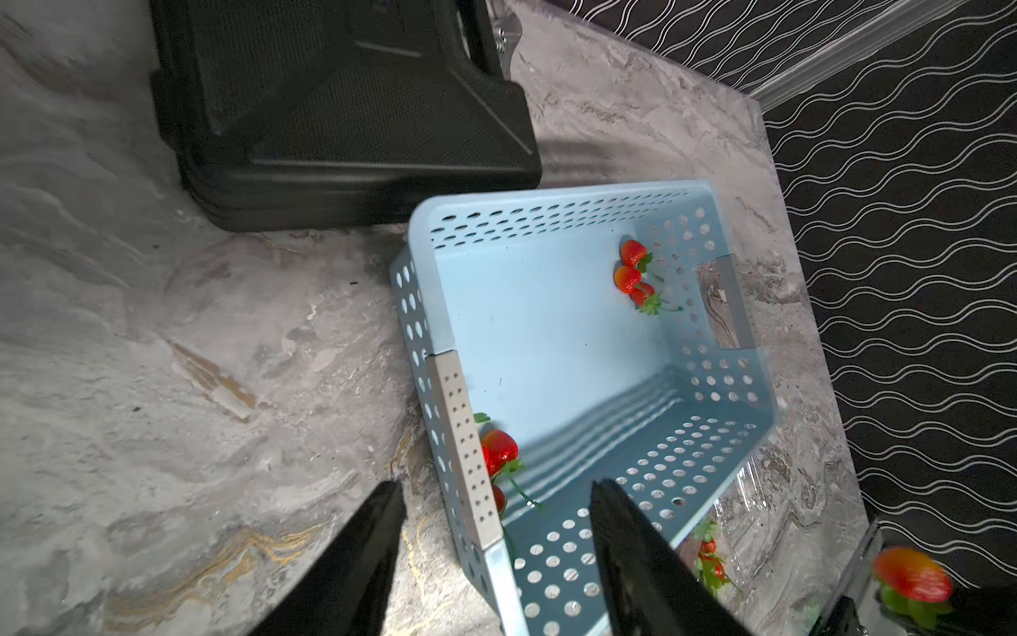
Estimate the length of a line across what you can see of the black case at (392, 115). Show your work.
Physical size ≈ 18.4 cm
Opposite edges: (156, 115), (528, 115)
Size in the image = 528 - 156 = 372 px
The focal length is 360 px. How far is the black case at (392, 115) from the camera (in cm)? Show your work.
Distance from the camera = focal length * physical size / size in the image = 360 * 18.4 / 372 = 17.8 cm
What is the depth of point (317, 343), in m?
0.203
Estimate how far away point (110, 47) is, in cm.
17.3
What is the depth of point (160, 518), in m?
0.158
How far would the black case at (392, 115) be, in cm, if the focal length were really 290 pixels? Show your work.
Distance from the camera = focal length * physical size / size in the image = 290 * 18.4 / 372 = 14.3 cm
